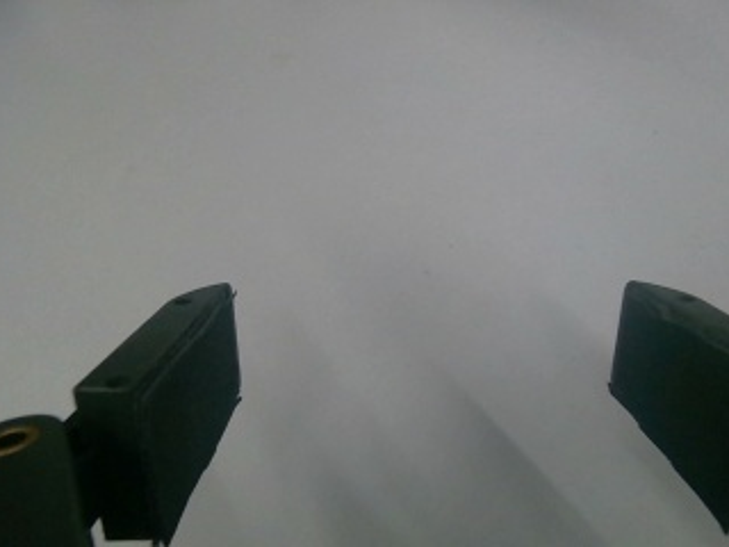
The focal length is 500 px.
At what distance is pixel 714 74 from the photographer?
0.21 meters

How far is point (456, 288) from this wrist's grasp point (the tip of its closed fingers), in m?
0.04

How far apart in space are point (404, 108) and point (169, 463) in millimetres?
169

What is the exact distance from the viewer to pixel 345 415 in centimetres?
13.1

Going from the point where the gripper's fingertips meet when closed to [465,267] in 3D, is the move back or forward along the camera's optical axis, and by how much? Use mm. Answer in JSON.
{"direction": "forward", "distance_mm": 44}

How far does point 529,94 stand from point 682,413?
0.16 meters

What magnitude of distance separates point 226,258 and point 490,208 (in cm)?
9.0

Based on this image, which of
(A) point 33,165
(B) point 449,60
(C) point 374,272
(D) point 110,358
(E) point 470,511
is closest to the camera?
(D) point 110,358

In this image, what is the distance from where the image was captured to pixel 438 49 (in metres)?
0.23

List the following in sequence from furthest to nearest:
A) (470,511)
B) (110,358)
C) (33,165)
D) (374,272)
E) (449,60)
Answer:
(449,60)
(33,165)
(374,272)
(470,511)
(110,358)

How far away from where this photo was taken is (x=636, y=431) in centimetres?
12.4

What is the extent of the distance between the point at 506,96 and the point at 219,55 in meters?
0.13

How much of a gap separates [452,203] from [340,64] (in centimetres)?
9.6

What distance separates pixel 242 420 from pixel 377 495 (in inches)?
1.58

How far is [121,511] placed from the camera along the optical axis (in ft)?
0.22

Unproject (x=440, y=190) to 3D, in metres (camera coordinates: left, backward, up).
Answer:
(-0.027, -0.175, 0.029)

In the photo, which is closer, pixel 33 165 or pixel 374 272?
pixel 374 272

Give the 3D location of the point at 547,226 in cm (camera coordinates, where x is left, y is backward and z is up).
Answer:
(-6.1, -16.3, 1.6)

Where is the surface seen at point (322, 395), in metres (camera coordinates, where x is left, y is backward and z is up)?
(0.011, -0.134, -0.033)

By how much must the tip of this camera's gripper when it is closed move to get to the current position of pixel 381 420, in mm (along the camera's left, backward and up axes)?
(8, -17, -32)

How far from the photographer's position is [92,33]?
24.8cm

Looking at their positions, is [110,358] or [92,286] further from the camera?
[92,286]

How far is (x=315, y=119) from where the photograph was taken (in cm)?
20.1

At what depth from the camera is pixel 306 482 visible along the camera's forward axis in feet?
0.40

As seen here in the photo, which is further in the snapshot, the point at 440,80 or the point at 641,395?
the point at 440,80

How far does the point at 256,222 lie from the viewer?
17.1 cm

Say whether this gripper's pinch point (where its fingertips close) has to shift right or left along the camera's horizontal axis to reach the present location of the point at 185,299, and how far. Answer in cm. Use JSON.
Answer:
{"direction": "left", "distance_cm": 4.5}
